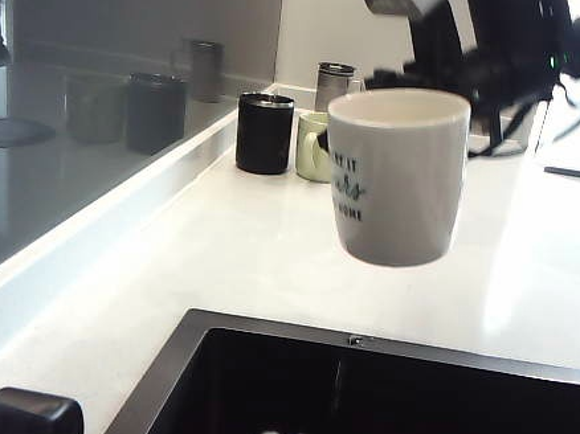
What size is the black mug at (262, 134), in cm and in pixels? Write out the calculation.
Physical size ≈ 12.0 cm
Opposite edges: (259, 173), (267, 94)
Size in the image = √((267 - 259)² + (173 - 94)²) = 79 px
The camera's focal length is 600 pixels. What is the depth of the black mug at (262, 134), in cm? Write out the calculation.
Distance = focal length × physical size / size in the image = 600 × 12.0 / 79 = 91.1 cm
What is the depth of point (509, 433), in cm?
48.8
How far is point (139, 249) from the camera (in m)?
0.632
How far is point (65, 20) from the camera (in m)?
0.481
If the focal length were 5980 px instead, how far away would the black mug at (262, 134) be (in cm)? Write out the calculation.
Distance = focal length × physical size / size in the image = 5980 × 12.0 / 79 = 908.4 cm
